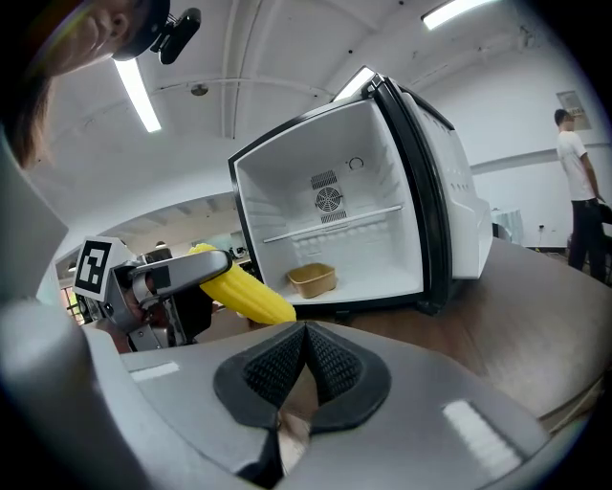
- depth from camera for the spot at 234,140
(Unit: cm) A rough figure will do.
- 249 cm
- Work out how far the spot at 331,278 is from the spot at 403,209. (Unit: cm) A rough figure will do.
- 24 cm
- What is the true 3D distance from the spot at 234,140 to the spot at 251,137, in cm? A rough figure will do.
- 39 cm
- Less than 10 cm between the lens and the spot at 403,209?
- no
